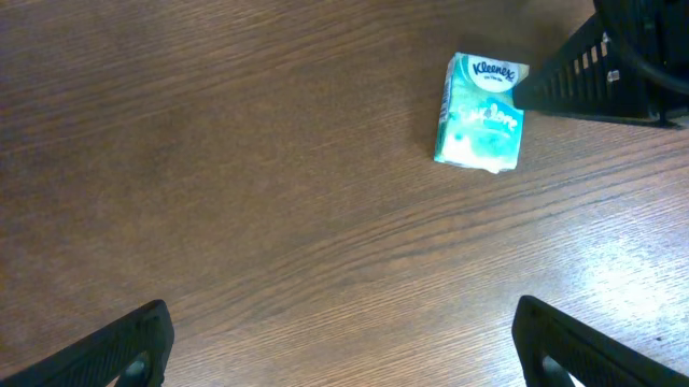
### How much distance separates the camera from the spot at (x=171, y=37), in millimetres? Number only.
260

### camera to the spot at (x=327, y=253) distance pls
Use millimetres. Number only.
262

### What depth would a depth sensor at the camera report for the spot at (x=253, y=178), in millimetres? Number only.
261

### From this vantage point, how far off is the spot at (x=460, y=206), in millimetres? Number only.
266

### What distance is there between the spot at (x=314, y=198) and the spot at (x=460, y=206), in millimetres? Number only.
111

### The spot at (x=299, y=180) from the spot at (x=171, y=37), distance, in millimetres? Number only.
144

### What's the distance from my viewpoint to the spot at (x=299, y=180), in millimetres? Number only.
262

